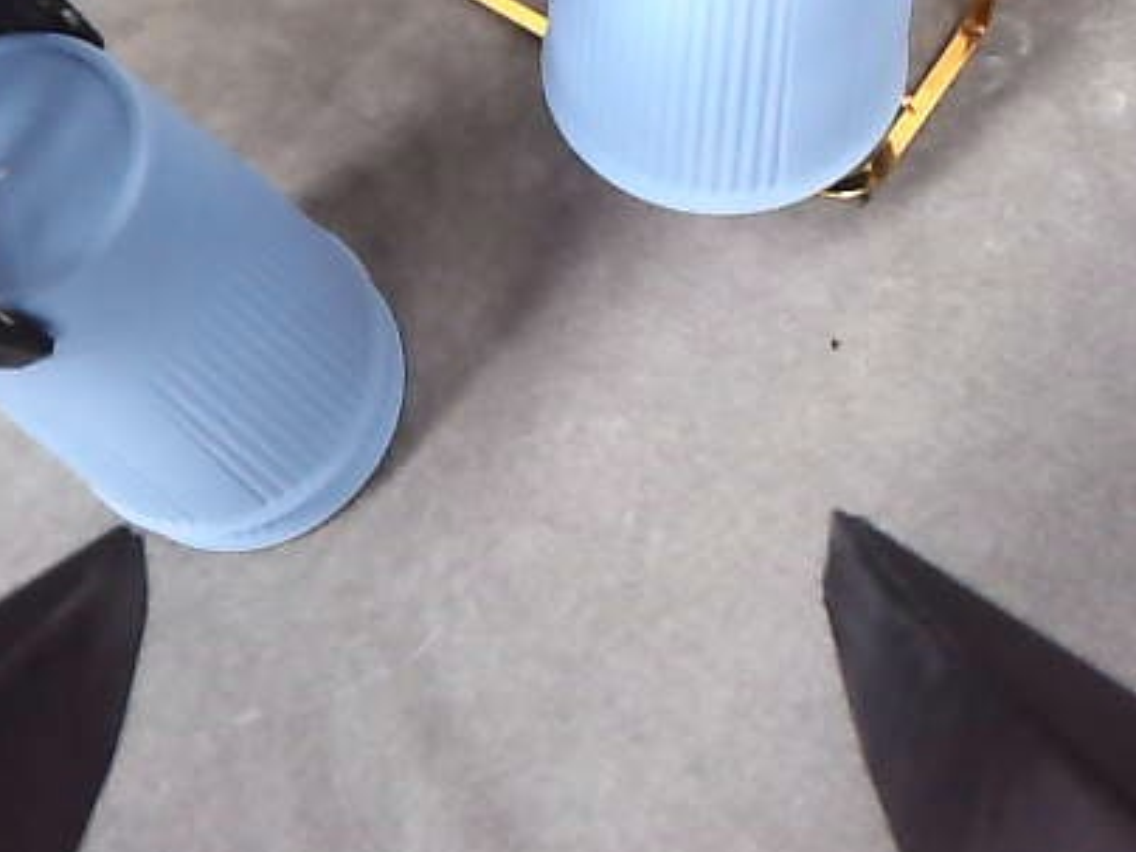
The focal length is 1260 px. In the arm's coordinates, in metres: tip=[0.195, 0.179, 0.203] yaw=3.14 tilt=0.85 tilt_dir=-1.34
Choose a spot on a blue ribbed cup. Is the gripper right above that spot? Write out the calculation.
Blue ribbed cup: pixel (217, 389)
Going straight down, the gripper lands at: (686, 737)
Error right in the picture: about -0.078 m
Error up in the picture: about 0.057 m
Picture right, in the arm's axes = (cos(yaw), sin(yaw)) = (cos(3.14), sin(3.14)) = (-1.000, 0.002)
Picture up, in the arm's axes = (-sin(yaw), cos(yaw)) = (-0.002, -1.000)
Move = error right * picture right + error up * picture up = -0.078 * (-1.000, 0.002) + 0.057 * (-0.002, -1.000) = (0.078, -0.057) m
New position = tip + move = (0.195, 0.179) + (0.078, -0.057) = (0.273, 0.122) m
Length of the move = sqrt(0.078^2 + (-0.057)^2) = 0.097 m
Lined up (within 0.02 m)? 0.097 >= 0.02, so no
